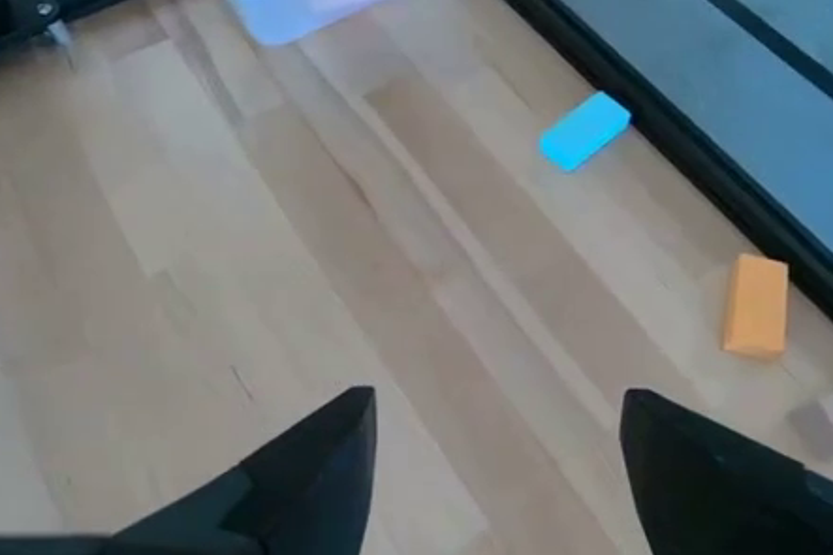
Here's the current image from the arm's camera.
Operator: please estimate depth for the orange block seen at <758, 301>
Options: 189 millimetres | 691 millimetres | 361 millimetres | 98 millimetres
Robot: 361 millimetres
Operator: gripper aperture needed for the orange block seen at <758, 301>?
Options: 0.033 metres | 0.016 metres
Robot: 0.033 metres
